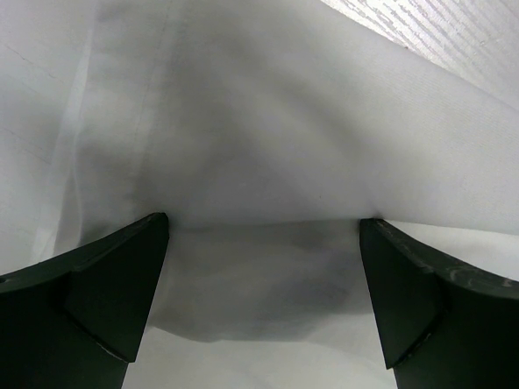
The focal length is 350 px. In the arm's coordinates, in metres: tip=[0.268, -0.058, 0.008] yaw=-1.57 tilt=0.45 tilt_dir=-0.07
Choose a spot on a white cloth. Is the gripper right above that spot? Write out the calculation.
White cloth: pixel (237, 108)
Going straight down, the gripper lands at: (261, 220)
Error right in the image ≈ -0.008 m
Error up in the image ≈ 0.049 m
Image right, in the arm's axes = (cos(yaw), sin(yaw)) = (cos(-1.57), sin(-1.57)) = (0.001, -1.000)
Image up, in the arm's axes = (-sin(yaw), cos(yaw)) = (1.000, 0.001)
Move = error right × image right + error up × image up = -0.008 × (0.001, -1.000) + 0.049 × (1.000, 0.001) = (0.049, 0.008) m
New position = tip + move = (0.268, -0.058) + (0.049, 0.008) = (0.317, -0.050) m
Distance to move = √(0.049² + 0.008²) = 0.050 m
Lined up (within 0.02 m)? 0.050 ≥ 0.02, so no
